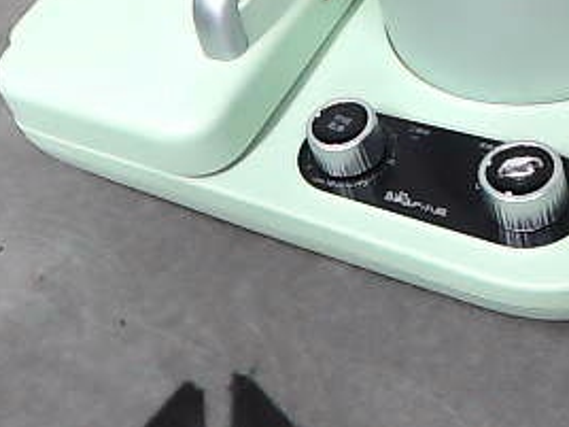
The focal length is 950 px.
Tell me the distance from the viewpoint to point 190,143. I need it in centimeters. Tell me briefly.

Point 190,143 is at a depth of 45.4 centimetres.

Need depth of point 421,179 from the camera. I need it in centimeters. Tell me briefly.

The depth of point 421,179 is 42.8 centimetres.

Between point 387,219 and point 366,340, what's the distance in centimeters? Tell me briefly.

A string stretched from point 387,219 to point 366,340 would measure 6.4 centimetres.

